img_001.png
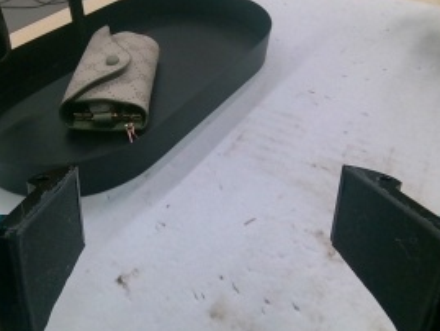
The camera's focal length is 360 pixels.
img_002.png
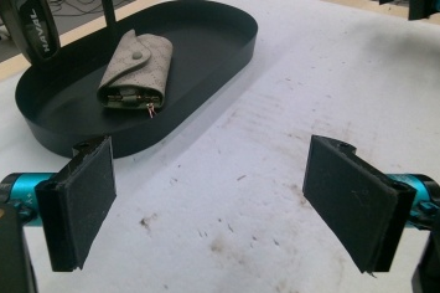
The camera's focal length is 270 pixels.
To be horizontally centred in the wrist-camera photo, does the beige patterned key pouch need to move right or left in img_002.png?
Right
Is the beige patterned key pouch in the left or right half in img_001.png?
Left
